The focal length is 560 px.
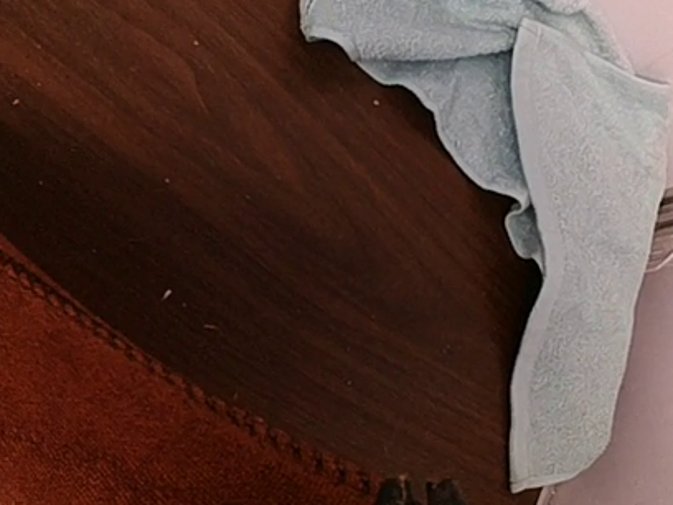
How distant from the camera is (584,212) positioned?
329mm

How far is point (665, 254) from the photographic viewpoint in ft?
1.40

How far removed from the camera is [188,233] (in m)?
0.24

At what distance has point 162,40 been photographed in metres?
0.24

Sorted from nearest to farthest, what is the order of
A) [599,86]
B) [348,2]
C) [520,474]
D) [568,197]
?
1. [348,2]
2. [520,474]
3. [568,197]
4. [599,86]

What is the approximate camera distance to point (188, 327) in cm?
23.5

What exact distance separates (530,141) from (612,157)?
0.264ft

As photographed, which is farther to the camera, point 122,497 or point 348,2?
point 348,2

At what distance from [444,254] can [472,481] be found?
0.423 feet

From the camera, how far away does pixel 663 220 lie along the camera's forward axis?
42.8 centimetres

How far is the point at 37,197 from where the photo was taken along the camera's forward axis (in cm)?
21.1

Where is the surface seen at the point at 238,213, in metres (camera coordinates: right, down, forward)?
(-0.045, -0.017, 0.252)

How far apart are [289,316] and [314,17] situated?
0.15 meters

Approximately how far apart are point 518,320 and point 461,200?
8.1 centimetres

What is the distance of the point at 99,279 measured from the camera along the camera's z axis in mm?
220

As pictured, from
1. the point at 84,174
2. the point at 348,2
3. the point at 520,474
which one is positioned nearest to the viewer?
the point at 84,174

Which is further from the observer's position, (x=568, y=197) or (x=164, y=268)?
(x=568, y=197)

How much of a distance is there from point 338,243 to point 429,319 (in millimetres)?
65

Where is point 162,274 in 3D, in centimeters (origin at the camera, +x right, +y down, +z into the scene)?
(-7.4, 1.0, 23.2)

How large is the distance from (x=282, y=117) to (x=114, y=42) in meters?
0.09

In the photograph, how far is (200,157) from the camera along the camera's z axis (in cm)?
24.7

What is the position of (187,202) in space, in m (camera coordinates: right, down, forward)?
(-0.066, -0.021, 0.242)

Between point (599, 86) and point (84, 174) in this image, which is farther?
point (599, 86)
